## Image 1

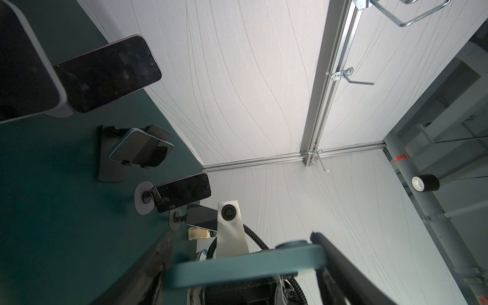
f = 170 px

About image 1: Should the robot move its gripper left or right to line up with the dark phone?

left

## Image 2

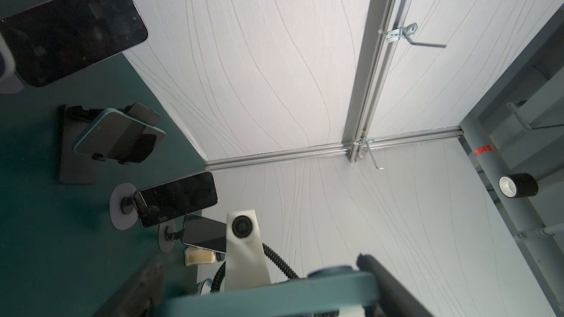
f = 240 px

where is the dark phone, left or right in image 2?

left

